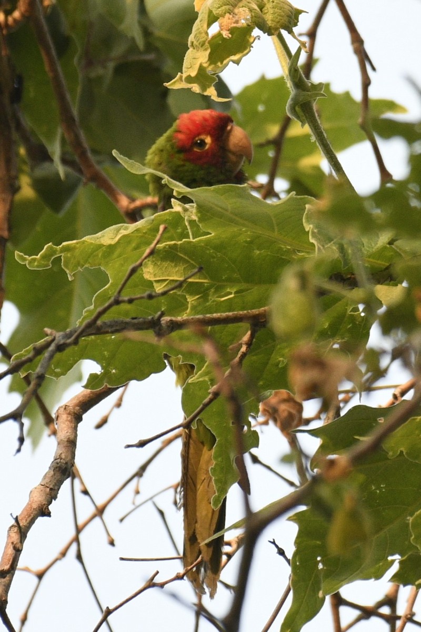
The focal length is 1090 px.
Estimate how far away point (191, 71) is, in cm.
42.3
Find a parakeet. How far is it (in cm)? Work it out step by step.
Position in the image: (199, 167)
Endpoints: (199, 110), (199, 591)
Size in the image = 591 - 110 = 481 px
Actual size: about 30.0 cm
Depth = focal length * actual size / size in the image = 1090 * 30.0 / 481 = 68.0 cm
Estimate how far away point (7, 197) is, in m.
0.601
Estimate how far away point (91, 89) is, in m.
0.638
